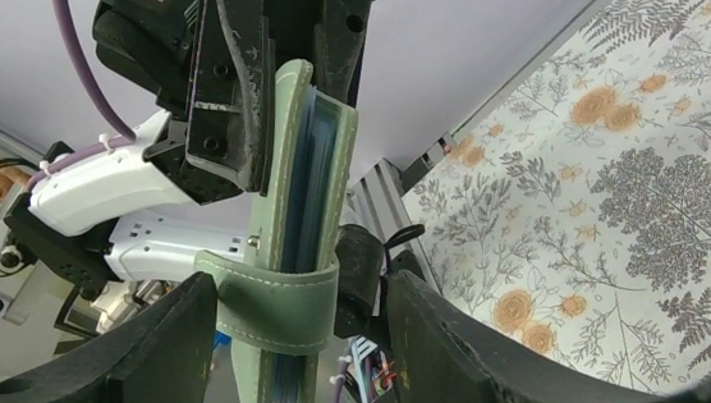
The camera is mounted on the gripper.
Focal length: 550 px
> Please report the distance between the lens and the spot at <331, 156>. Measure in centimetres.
14.5 centimetres
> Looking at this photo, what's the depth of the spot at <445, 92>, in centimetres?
77.6 centimetres
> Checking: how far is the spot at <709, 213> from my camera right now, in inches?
16.4 inches
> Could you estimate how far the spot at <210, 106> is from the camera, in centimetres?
21.9 centimetres
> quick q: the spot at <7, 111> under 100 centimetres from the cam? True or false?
True
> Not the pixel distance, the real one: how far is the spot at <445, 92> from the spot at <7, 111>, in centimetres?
58.8 centimetres
